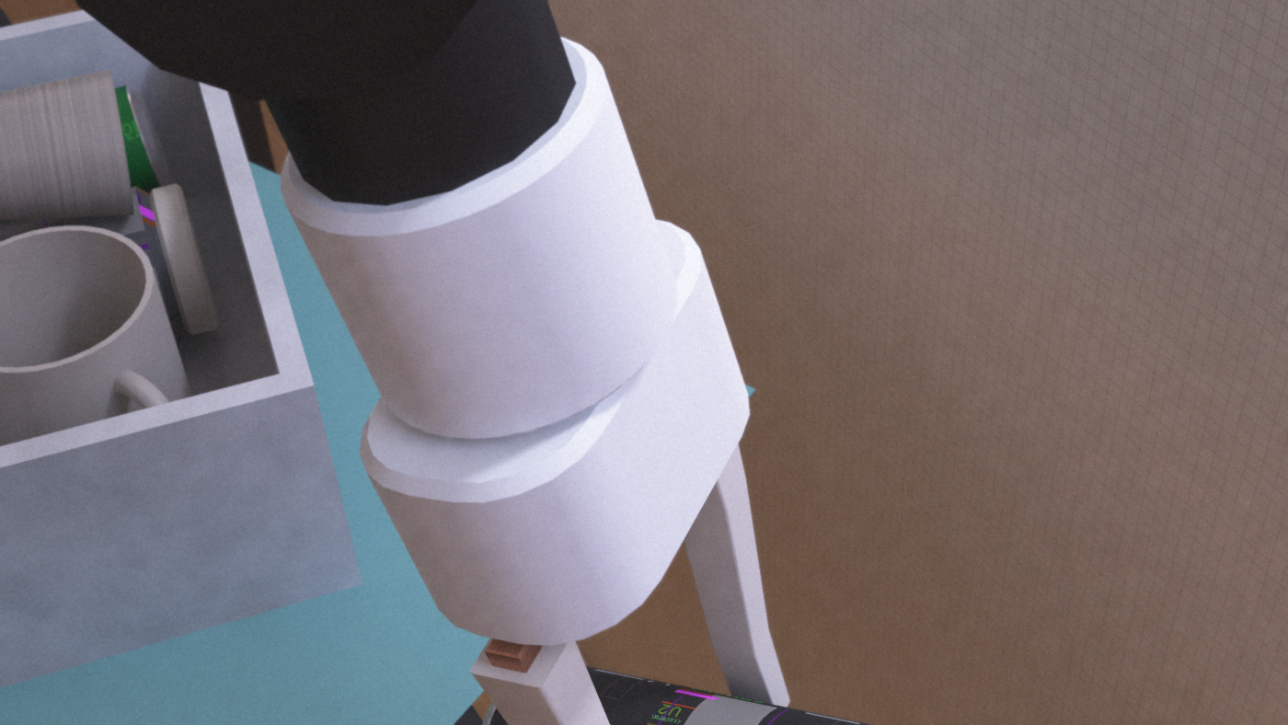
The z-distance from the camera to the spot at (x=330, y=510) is 74.8 cm.
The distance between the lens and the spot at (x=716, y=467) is 42.0 cm.
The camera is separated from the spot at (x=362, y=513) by 81.2 cm.
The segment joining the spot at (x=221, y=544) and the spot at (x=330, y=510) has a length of 4.5 cm.
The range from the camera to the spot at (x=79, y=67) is 90.4 cm.
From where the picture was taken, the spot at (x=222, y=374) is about 87.7 cm away.
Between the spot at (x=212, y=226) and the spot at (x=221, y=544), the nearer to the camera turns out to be the spot at (x=221, y=544).
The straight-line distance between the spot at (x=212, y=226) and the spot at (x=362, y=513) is 22.3 cm.
